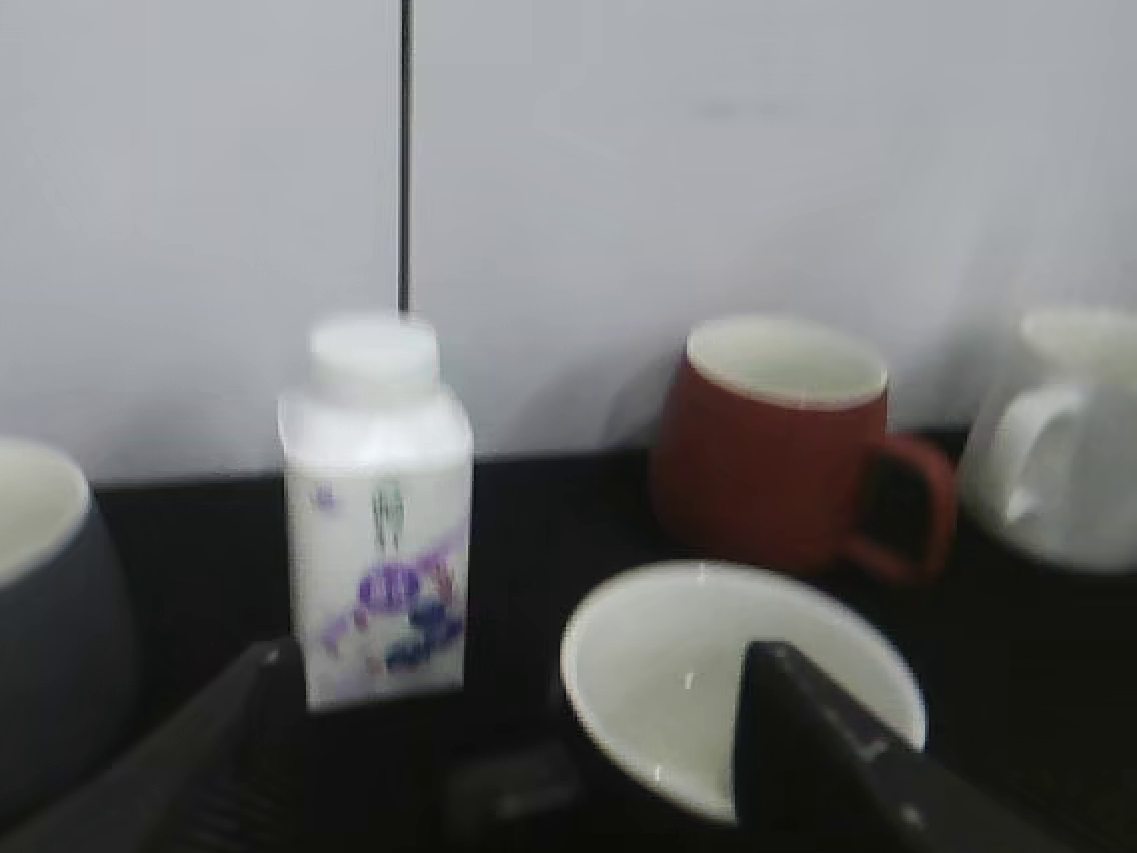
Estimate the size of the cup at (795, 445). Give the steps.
Actual span ≈ 10.6 cm
Edge pixels: (664, 419), (951, 476)
Apparent span = sqrt((951 - 664)^2 + (476 - 419)^2) = 293 px
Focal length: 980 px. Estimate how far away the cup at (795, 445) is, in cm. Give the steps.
Depth = focal length * actual span / apparent span = 980 * 10.6 / 293 = 35.5 cm
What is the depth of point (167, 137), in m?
0.36
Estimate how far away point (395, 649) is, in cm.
31.2
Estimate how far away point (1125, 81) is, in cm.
44.7
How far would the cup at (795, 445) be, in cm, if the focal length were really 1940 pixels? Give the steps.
Depth = focal length * actual span / apparent span = 1940 * 10.6 / 293 = 70.2 cm
